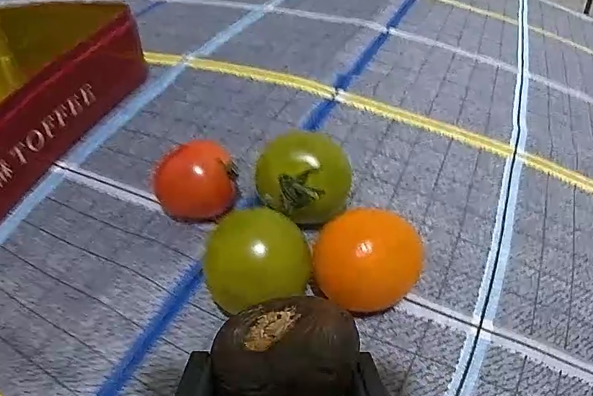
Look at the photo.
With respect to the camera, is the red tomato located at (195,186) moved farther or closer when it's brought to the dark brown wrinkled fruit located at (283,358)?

Closer.

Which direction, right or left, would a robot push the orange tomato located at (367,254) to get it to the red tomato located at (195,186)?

Left.

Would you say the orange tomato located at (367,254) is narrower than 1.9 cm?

Nope.

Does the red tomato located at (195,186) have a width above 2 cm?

Yep.

